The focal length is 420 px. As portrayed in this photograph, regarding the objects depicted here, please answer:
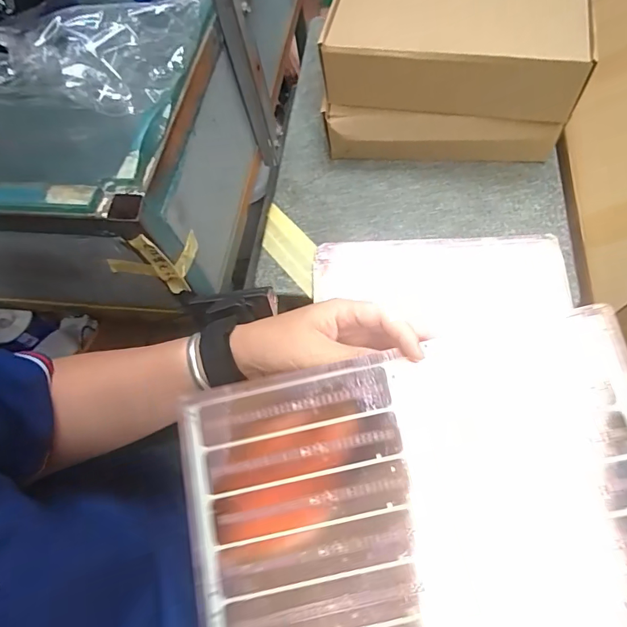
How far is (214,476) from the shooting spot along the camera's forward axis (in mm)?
290

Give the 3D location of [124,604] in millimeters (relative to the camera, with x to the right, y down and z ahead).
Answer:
(-129, 201, 298)

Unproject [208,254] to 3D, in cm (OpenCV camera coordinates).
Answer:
(-10.7, -6.0, 44.5)

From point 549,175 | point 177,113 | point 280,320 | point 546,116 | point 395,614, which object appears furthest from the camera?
point 549,175

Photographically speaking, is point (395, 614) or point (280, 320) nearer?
point (395, 614)

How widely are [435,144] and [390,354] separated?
0.415 m

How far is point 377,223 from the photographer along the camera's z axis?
0.580 metres

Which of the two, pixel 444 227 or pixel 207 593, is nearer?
pixel 207 593

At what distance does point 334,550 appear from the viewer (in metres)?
0.268

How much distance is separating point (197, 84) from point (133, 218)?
16.1cm

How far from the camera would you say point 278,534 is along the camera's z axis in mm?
276

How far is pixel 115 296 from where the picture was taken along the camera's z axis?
0.448 m

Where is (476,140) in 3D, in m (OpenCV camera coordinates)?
(0.230, -0.242, 0.566)

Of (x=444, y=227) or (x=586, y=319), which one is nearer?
(x=586, y=319)

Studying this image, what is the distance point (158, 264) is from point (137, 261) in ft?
0.059

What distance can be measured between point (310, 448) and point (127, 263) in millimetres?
232

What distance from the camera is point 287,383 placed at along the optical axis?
298mm

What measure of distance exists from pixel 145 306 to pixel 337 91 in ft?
1.224

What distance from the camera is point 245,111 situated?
1.719 ft

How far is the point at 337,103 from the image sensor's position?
580 mm

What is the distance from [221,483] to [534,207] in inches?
20.76

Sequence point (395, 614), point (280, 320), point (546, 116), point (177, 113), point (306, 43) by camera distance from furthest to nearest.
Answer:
point (306, 43)
point (546, 116)
point (177, 113)
point (280, 320)
point (395, 614)

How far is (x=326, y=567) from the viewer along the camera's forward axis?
26.6 cm
